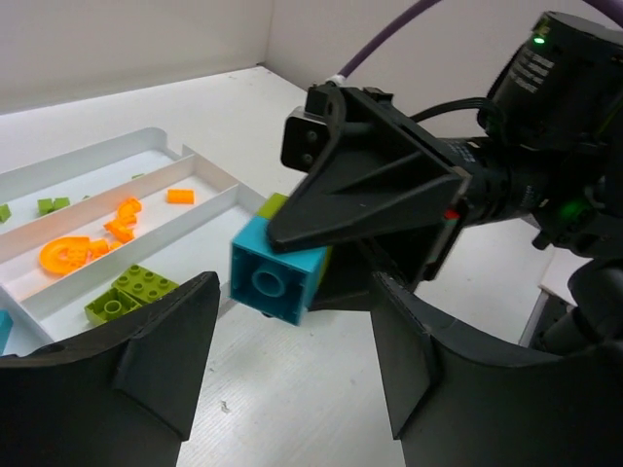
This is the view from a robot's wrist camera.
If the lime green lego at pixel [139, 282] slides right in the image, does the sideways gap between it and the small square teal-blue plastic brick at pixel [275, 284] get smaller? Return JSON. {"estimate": "yes"}
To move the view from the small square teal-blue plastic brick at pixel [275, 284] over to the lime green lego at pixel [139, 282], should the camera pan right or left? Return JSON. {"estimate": "left"}
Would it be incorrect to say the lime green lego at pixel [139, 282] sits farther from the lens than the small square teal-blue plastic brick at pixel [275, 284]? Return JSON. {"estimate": "no"}
